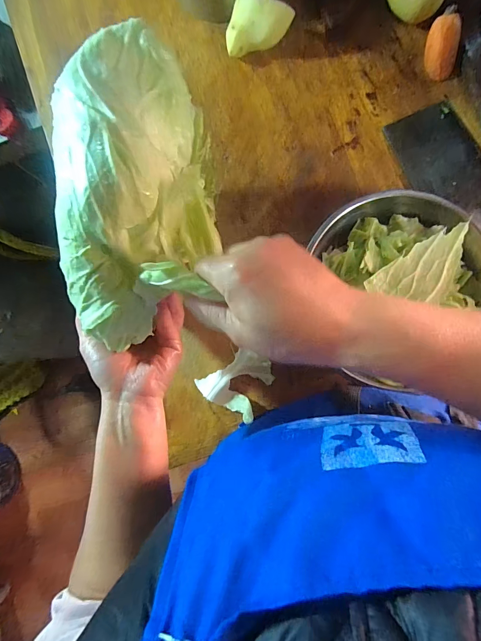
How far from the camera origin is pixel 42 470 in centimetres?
134.6

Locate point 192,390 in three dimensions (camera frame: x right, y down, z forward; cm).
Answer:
(-6.7, 9.8, 46.1)

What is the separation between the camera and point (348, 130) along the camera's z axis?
46.6cm

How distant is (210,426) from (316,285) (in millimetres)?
308

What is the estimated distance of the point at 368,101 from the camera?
18.40 inches

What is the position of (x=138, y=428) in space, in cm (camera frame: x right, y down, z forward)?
(-9.4, 10.0, 30.5)

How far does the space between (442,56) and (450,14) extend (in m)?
0.044

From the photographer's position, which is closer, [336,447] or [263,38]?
[336,447]

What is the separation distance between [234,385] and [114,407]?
17.7 cm

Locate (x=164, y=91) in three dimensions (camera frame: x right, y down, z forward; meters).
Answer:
(-0.060, -0.180, 0.259)

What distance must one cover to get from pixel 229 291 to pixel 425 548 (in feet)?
0.527

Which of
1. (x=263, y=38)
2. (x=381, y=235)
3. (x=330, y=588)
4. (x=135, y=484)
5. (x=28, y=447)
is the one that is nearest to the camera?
(x=330, y=588)

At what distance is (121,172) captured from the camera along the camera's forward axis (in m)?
0.212

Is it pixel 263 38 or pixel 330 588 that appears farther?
pixel 263 38

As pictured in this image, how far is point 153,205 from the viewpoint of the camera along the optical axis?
0.232m

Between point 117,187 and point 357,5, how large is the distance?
1.661 ft

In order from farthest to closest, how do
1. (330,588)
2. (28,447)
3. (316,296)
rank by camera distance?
(28,447), (316,296), (330,588)

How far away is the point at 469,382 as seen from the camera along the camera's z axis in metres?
0.195

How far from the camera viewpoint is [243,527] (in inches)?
7.26

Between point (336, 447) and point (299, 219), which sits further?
point (299, 219)

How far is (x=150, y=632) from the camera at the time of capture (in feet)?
0.504

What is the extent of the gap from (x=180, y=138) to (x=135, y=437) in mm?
270

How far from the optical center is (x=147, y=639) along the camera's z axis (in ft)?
0.496
